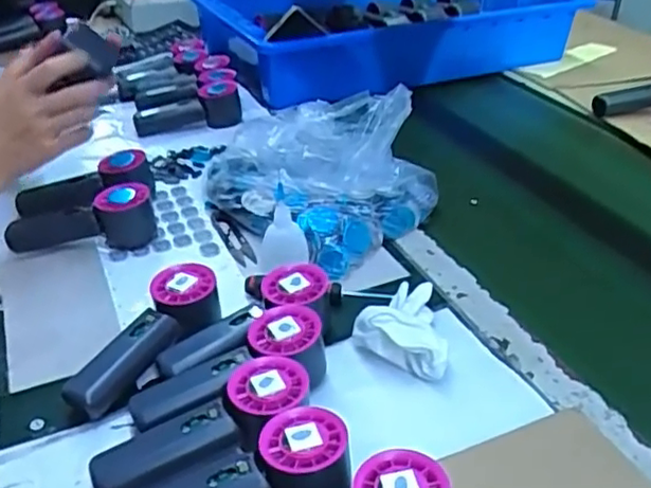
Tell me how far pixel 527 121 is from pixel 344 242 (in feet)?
1.71

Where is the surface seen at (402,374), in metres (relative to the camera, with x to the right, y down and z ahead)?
(0.063, 0.107, 0.547)

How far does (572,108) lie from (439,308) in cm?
57.1

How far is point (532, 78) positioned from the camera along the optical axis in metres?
1.26

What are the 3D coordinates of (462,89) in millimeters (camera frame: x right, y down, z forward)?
(227, -257, 1125)

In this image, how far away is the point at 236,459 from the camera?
0.43 metres

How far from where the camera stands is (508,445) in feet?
1.56

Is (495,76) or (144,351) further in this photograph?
(495,76)

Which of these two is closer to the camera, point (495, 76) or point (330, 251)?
point (330, 251)

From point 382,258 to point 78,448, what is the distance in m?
0.35

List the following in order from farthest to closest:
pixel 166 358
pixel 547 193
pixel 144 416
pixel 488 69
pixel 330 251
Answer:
pixel 488 69
pixel 547 193
pixel 330 251
pixel 166 358
pixel 144 416

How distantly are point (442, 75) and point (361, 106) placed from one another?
0.47 meters

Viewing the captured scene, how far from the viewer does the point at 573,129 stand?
102.6 centimetres

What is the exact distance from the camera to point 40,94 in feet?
2.03

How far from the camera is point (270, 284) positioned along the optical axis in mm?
578

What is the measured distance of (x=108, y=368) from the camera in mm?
526

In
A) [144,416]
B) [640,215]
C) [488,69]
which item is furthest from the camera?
[488,69]

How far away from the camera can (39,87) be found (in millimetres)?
627

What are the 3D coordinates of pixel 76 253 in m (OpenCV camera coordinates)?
(-0.266, 0.010, 0.708)

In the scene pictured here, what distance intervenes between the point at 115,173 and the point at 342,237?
28.9 centimetres

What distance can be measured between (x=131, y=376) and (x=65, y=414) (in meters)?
0.06

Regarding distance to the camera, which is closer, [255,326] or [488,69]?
[255,326]

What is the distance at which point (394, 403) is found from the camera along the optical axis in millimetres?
521
